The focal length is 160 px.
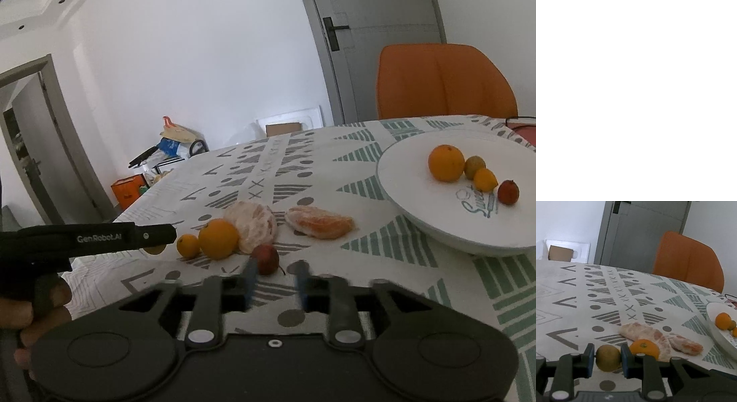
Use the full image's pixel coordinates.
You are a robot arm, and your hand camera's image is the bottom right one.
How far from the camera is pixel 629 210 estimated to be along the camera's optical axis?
57.87 inches

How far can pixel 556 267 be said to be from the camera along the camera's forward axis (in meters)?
0.394

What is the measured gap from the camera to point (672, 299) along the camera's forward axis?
0.406m

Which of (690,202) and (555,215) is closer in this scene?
(555,215)

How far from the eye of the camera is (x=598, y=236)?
1537 mm

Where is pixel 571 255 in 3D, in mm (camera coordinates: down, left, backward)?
(-477, 638, -1503)

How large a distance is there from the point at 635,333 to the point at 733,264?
1.180 metres

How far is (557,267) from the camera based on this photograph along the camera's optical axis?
39.6 centimetres

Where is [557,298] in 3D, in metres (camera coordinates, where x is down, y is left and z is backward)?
(-0.006, 0.144, -0.273)

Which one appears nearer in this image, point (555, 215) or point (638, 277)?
point (638, 277)

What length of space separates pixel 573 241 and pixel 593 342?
5.089 ft

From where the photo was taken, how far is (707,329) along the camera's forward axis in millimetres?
339

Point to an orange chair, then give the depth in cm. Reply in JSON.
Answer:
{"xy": [689, 259], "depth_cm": 85.3}

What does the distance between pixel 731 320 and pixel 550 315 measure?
0.391m

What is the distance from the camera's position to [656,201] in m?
1.477

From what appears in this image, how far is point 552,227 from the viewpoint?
135.1 centimetres

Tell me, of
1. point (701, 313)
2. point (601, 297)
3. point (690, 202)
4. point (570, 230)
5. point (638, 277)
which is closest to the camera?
point (601, 297)

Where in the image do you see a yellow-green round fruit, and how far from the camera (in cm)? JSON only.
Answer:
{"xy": [608, 357], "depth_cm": 12.4}

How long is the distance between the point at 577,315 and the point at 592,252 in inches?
59.07
